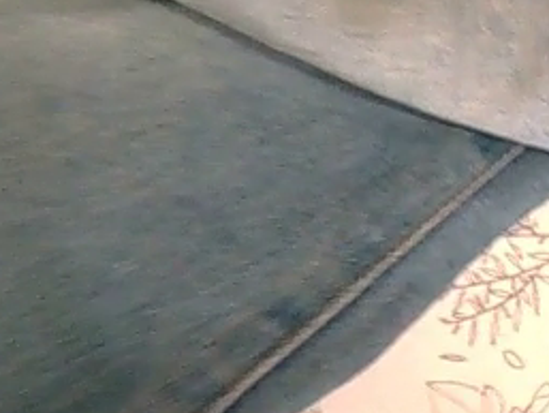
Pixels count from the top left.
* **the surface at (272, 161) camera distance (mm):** 205
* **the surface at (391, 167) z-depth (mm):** 214
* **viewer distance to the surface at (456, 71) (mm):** 199
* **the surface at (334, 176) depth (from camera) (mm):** 210
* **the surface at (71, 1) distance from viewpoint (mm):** 192
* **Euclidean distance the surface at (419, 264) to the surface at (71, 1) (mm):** 104
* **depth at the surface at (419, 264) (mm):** 211
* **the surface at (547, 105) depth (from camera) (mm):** 206
